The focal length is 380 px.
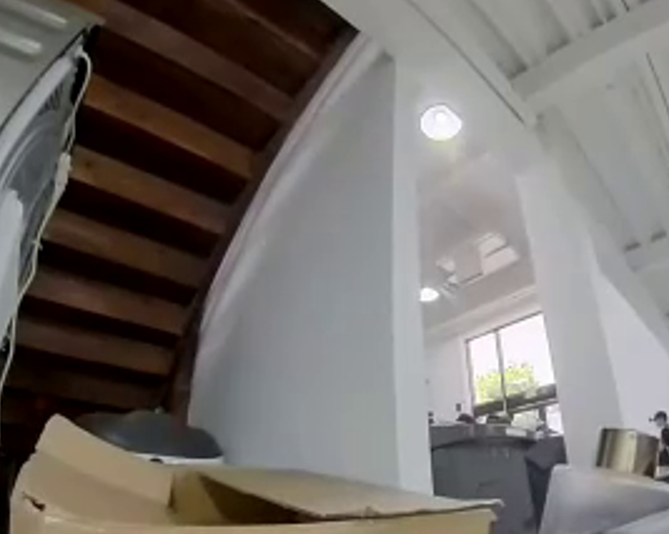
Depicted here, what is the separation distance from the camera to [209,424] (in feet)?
6.135

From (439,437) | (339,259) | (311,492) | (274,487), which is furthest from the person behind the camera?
(339,259)

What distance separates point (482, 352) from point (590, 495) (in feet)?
13.100

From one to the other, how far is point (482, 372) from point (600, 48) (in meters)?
3.185

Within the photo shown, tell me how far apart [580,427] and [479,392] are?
8.785 feet

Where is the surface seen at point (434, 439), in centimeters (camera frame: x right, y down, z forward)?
(25.9, 47.8, 94.9)

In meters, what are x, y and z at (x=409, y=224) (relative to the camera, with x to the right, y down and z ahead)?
(0.203, -0.122, 1.057)

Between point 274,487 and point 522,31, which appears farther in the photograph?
point 522,31

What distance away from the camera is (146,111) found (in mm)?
1601

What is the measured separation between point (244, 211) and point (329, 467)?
4.363 feet

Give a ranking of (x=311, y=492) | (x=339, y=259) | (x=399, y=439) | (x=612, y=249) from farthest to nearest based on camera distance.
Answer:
(x=612, y=249), (x=339, y=259), (x=399, y=439), (x=311, y=492)

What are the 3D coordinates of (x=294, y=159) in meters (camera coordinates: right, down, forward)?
(-0.220, -0.564, 2.090)

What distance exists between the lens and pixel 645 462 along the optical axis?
10.8 centimetres

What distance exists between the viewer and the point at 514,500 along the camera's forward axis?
37.79 inches

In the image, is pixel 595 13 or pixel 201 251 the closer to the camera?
pixel 595 13

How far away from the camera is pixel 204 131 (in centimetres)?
172.6

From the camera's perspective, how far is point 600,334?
1.170m

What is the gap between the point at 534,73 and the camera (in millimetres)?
1621

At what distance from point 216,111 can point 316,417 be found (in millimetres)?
1353

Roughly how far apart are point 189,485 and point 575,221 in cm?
174.7

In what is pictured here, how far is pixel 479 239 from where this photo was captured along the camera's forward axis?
3174mm

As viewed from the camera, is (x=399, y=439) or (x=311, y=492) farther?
(x=399, y=439)

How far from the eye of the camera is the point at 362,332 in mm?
949
